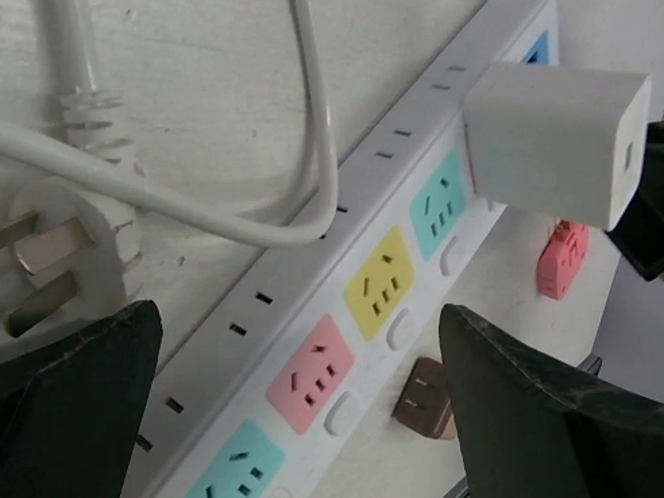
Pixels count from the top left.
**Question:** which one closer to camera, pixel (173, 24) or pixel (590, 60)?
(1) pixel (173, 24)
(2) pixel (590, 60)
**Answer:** (1) pixel (173, 24)

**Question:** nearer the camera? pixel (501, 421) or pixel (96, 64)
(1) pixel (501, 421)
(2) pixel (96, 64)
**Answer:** (1) pixel (501, 421)

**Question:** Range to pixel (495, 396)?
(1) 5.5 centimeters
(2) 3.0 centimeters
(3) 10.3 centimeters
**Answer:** (3) 10.3 centimeters

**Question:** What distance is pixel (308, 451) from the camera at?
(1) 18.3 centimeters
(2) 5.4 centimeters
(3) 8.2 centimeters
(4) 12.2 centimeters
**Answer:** (1) 18.3 centimeters

